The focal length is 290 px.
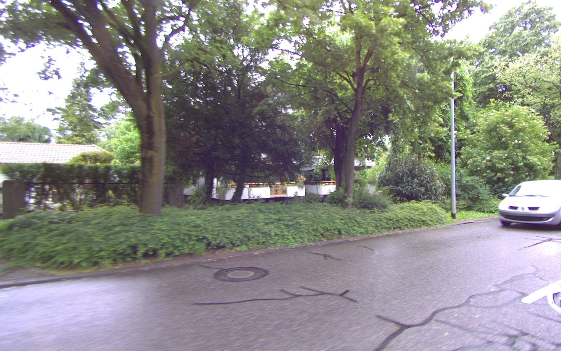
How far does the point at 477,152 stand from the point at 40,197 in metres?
20.2

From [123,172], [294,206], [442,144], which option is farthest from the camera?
[442,144]

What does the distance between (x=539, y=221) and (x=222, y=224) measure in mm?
11241

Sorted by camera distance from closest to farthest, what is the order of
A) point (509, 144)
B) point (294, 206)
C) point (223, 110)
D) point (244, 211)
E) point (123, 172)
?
point (244, 211)
point (294, 206)
point (123, 172)
point (223, 110)
point (509, 144)

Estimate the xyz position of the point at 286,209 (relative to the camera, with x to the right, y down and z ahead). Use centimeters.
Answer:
(13, 95, 888)

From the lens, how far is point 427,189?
1304 cm

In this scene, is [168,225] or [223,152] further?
[223,152]

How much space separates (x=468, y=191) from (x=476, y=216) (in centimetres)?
353

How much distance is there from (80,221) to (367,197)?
890 centimetres

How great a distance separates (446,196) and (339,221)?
8.72 m

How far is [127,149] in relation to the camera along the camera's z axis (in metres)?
22.4

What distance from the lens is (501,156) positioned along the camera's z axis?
51.3ft

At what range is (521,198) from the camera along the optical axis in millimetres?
10432

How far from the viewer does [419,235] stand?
8.23 m

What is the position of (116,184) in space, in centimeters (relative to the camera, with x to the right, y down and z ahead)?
(-572, 22, 990)

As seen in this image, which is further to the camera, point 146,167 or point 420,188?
point 420,188

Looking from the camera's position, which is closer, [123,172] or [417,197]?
[123,172]

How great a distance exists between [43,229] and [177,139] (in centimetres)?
606

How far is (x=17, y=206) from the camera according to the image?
8276 millimetres

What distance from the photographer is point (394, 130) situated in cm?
1385

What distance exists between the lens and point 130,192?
10103mm

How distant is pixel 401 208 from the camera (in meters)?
10.6

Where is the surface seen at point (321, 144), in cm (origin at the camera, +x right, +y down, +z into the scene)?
(246, -201, 1825)
